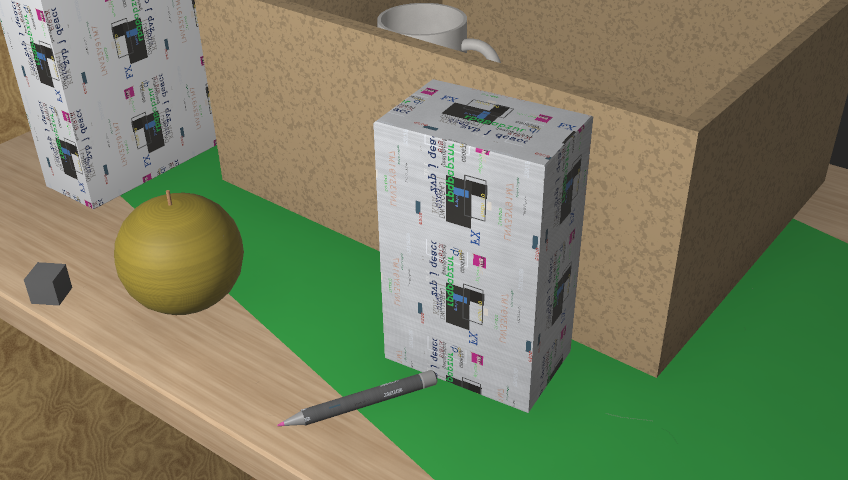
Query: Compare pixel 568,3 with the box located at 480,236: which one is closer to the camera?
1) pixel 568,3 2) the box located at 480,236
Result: 2
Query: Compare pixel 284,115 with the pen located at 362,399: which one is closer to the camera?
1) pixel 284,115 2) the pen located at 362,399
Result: 2
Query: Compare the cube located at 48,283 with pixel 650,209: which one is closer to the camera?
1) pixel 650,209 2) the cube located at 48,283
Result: 1
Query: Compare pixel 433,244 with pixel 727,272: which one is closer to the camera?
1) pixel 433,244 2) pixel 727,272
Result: 1
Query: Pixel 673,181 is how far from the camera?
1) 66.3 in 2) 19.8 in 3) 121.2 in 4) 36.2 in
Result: 2
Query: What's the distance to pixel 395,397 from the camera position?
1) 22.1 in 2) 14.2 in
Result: 1
